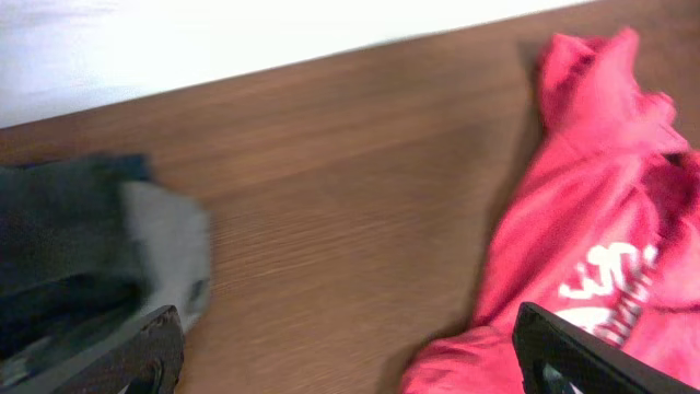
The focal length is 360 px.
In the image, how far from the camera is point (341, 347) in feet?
1.124

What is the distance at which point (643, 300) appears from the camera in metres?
0.360

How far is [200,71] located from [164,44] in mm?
54

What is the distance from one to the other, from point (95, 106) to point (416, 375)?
46.1cm

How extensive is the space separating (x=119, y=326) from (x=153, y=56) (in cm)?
28.2

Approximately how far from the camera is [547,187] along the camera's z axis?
397 millimetres

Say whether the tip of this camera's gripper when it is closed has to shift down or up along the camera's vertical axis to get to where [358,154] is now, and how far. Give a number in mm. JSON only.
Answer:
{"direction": "up", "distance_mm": 84}

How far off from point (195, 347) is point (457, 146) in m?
0.357

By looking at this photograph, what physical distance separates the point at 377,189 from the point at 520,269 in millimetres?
172

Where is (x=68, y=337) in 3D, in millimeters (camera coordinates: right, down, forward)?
(-181, 90, 225)

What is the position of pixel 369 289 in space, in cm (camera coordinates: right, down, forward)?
(1.8, 9.4, 36.4)

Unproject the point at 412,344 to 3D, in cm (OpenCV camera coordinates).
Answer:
(6.1, 14.4, 34.8)

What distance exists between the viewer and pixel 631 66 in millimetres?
494

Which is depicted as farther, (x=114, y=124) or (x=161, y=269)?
(x=114, y=124)

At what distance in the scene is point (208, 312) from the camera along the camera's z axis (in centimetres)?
34.5

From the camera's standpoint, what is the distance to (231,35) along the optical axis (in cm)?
38.6

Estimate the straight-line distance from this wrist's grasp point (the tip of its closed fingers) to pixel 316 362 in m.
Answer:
0.273

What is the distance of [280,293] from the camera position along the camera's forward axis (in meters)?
0.356

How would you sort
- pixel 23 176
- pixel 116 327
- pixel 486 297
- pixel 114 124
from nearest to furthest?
pixel 116 327 < pixel 23 176 < pixel 486 297 < pixel 114 124

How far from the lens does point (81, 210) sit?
0.853 feet

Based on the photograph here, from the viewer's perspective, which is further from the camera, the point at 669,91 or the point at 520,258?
the point at 669,91

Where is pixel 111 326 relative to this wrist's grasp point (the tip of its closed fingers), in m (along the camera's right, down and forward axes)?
(-0.160, 0.053, 0.141)

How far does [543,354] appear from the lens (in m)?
0.082

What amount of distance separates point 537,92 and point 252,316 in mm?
445

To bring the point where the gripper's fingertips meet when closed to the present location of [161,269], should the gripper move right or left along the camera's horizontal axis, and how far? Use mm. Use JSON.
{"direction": "left", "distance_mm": 155}

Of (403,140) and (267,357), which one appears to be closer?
(267,357)

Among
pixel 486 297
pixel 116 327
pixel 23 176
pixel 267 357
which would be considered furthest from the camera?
pixel 486 297
